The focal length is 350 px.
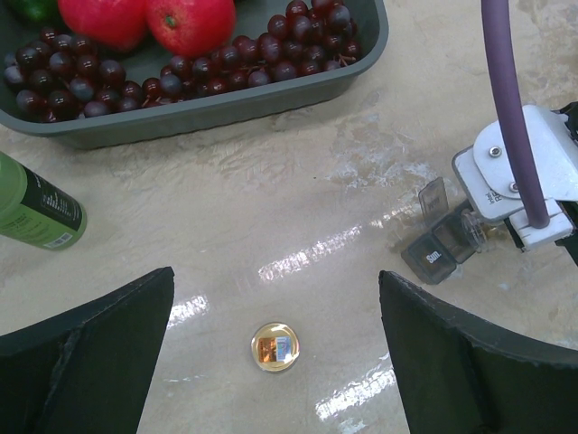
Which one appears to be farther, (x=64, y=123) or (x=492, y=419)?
(x=64, y=123)

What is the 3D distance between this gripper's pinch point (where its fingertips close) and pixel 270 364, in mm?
151

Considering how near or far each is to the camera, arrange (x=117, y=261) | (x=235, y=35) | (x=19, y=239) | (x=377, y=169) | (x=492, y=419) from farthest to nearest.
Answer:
(x=235, y=35) → (x=377, y=169) → (x=117, y=261) → (x=19, y=239) → (x=492, y=419)

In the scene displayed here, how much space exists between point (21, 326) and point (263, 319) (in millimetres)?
195

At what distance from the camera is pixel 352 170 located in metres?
0.339

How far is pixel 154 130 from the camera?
31.1cm

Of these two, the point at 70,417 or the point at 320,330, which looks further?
the point at 320,330

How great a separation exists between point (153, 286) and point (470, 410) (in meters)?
0.104

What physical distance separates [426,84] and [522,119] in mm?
294

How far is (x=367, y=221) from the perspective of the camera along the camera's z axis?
325 mm

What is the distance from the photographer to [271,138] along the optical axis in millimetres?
344

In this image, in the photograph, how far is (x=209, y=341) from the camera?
0.286 m

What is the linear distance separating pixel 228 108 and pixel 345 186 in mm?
128

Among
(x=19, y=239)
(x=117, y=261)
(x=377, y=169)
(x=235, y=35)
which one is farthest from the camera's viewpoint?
(x=235, y=35)

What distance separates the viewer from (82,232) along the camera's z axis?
0.303 metres

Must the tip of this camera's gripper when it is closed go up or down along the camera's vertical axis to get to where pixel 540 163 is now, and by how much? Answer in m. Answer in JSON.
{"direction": "up", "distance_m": 0.050}

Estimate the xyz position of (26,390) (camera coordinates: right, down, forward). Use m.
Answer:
(-0.050, 0.032, 0.066)

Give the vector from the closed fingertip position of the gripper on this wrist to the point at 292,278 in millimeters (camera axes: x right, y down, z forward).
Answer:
(6, 27, 157)

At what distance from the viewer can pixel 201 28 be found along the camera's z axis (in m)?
0.305

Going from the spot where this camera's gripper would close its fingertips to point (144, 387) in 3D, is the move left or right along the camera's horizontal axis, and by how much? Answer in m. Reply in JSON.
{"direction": "left", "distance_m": 0.043}

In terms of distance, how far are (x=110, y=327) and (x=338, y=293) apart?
9.04 inches

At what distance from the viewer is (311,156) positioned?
341mm

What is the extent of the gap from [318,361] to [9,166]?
0.842ft

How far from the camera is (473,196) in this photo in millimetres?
175

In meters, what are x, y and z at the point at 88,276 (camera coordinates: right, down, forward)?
(-0.174, 0.048, 0.295)

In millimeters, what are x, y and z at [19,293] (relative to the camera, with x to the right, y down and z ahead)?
(-228, 61, 287)
